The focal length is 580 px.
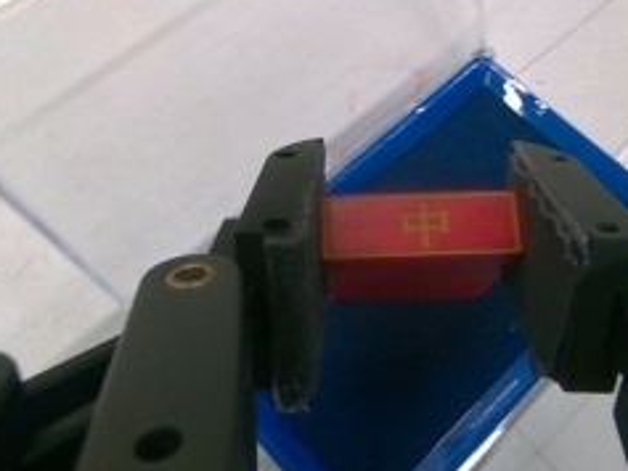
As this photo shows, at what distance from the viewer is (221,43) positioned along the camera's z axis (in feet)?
0.71

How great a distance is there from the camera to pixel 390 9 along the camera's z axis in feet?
0.71

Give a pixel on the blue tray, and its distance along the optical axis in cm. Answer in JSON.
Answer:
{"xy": [451, 363], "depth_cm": 15.1}

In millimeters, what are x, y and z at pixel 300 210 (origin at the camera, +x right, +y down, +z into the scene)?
(-2, -4, 89)

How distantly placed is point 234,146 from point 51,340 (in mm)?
82

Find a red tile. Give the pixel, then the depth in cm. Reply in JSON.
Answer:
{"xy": [419, 228], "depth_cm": 9.9}

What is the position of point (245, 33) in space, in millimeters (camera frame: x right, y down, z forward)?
(-25, -75, 217)

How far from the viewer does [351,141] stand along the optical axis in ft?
0.64

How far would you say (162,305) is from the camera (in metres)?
0.07

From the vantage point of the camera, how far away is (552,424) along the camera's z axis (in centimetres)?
15.6

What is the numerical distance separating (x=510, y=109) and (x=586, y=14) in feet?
0.22

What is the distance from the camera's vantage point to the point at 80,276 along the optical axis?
185 millimetres

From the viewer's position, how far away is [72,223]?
192 millimetres

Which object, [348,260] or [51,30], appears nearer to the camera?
[348,260]

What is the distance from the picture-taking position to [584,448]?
0.15 meters

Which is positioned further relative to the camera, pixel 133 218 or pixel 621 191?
pixel 133 218

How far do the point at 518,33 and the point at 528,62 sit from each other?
0.045ft

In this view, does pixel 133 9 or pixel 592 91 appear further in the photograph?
pixel 133 9

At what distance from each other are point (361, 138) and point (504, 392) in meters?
0.10
